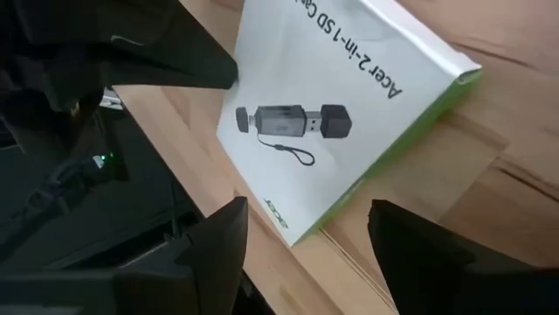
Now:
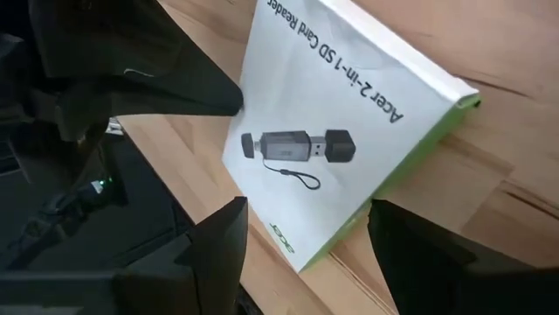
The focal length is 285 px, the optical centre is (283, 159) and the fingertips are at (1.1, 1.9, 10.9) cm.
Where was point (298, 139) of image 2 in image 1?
[294, 114]
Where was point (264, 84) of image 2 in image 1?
[259, 56]
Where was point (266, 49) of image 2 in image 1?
[263, 17]
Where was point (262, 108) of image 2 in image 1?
[257, 81]
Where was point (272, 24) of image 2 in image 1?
out of view
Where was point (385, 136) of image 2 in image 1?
[382, 111]
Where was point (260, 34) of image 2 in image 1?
[256, 2]
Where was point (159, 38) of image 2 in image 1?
[148, 3]
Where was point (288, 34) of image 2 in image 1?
[285, 2]
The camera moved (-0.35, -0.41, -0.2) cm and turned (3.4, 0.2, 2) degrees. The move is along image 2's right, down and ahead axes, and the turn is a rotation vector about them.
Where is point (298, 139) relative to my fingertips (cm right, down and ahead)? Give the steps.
In image 1: (294, 114)
Lens distortion: small
Without the rotation = (294, 114) rotated by (-3.4, -0.2, -2) degrees = (292, 131)
Shift in y = 131 - 139 = -8 px, too small to triangulate
Depth ~ 12.1 cm
Right of the camera = (x - centre x) * depth / focal length = (298 - 283) * 12.1 / 285 = 0.6 cm
Down from the camera = (y - centre y) * depth / focal length = (139 - 159) * 12.1 / 285 = -0.8 cm
Offset = (right, down, depth) - fingertips = (0.6, -0.8, 12.1) - (1.1, 1.9, 10.9) = (-0.5, -2.7, 1.2) cm
Between the fingers? no
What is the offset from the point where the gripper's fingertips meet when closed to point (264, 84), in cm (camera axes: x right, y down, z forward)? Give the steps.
In image 1: (259, 56)
Lens distortion: small
Without the rotation = (259, 56) rotated by (-3.4, -0.2, -2) degrees = (255, 76)
Shift in x = 255 - 264 = -9 px, too small to triangulate
Depth ~ 12.9 cm
Right of the camera = (x - centre x) * depth / focal length = (264 - 283) * 12.9 / 285 = -0.9 cm
Down from the camera = (y - centre y) * depth / focal length = (84 - 159) * 12.9 / 285 = -3.4 cm
Offset = (right, down, depth) - fingertips = (-0.9, -3.4, 12.9) - (1.1, 1.9, 10.9) = (-2.0, -5.3, 2.0) cm
Between the fingers? no
